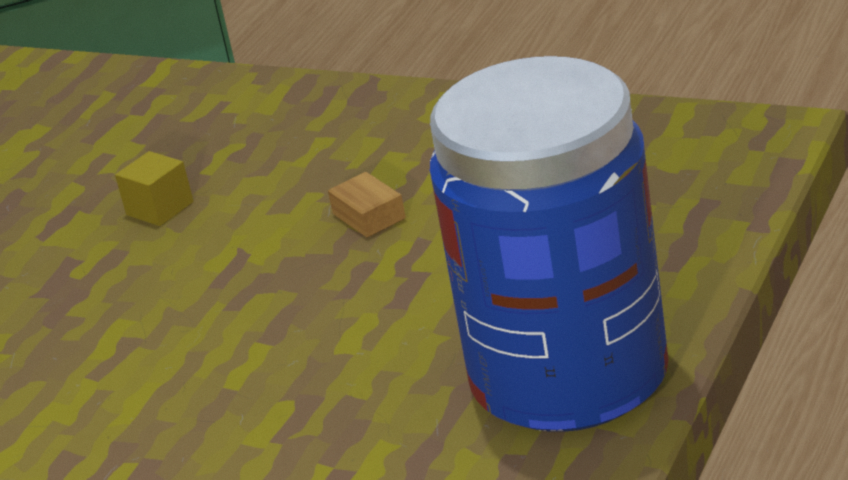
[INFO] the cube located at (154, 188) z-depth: 87.5 cm
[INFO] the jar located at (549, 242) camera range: 66.8 cm
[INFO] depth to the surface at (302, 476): 72.2 cm
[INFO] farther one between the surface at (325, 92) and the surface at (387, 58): The surface at (387, 58)
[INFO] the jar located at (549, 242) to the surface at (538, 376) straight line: 5.7 cm
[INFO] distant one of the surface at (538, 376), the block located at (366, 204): The block located at (366, 204)
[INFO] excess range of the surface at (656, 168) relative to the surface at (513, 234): 19.1 cm
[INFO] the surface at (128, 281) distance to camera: 85.1 cm
